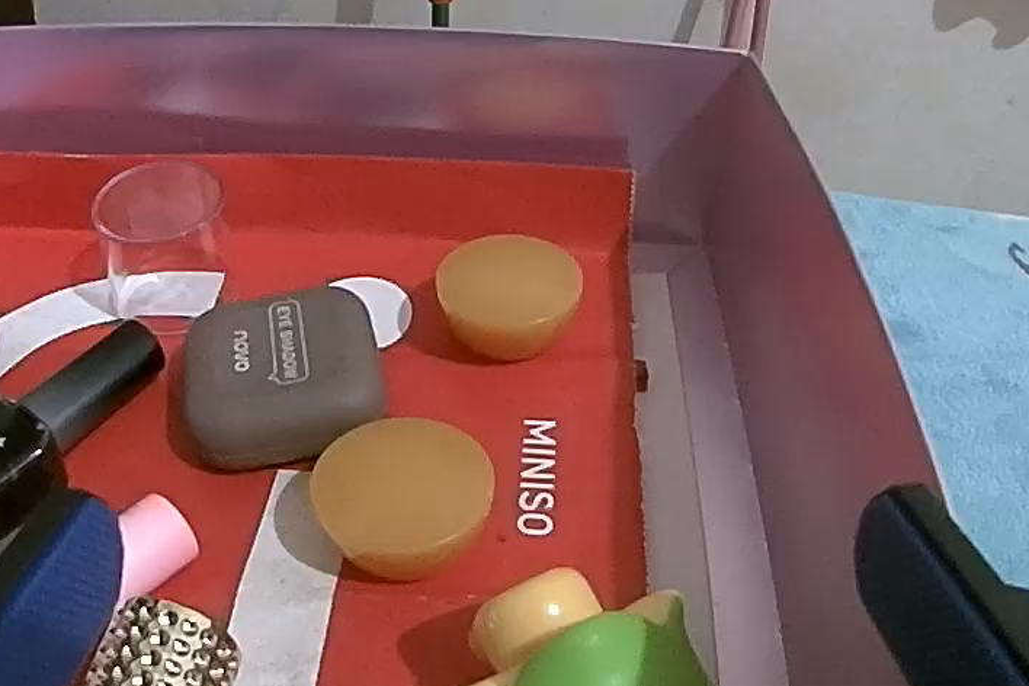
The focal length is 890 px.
Q: Can the hand, opened 30 millimetres, get around the grey eyeshadow case?
1. Yes
2. No
A: 2
